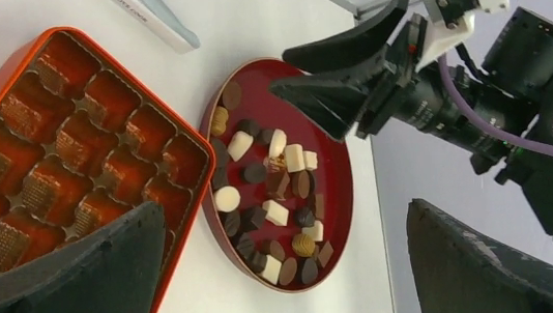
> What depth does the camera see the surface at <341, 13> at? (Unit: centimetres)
81.6cm.
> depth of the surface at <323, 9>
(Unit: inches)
30.3in.
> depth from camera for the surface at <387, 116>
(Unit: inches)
13.7in.
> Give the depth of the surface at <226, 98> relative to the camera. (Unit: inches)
20.3in.
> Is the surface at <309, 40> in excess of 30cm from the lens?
Yes.
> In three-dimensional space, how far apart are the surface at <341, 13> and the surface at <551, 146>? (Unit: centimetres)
56.6cm.
